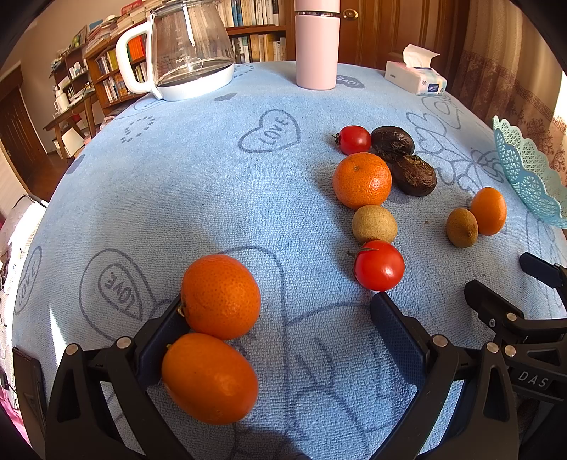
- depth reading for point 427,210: 6 inches.
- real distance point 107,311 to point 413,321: 7 inches.
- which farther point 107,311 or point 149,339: Point 107,311.
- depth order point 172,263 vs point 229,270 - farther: Point 172,263.
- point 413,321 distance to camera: 3 inches.
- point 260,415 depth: 3 inches.
